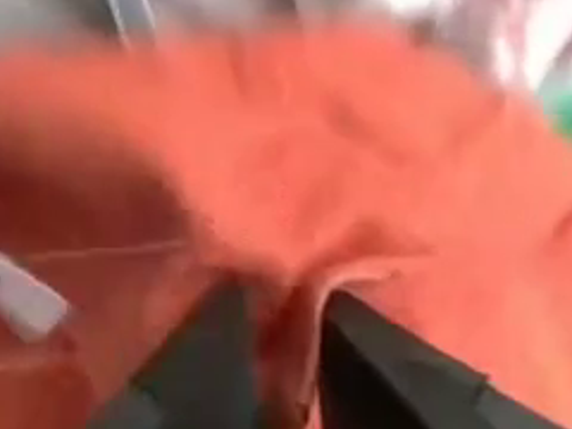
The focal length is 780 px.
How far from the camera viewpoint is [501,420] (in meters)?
0.07

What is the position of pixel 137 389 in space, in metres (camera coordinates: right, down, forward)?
(-0.014, 0.017, 0.073)

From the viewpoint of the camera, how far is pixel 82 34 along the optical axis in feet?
1.22

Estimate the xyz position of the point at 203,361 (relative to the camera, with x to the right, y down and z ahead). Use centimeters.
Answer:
(-0.9, 1.5, 8.0)

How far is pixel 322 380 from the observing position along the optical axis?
9.7 cm

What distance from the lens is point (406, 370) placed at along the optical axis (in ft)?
0.26

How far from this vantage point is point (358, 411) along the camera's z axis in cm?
8.4

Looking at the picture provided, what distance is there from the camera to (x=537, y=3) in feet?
0.91

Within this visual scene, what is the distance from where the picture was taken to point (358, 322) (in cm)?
9.2

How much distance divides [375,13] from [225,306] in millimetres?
225

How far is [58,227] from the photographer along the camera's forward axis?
0.413 feet

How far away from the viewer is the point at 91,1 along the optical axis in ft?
1.22

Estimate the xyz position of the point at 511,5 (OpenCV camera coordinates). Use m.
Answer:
(0.078, -0.073, 0.276)
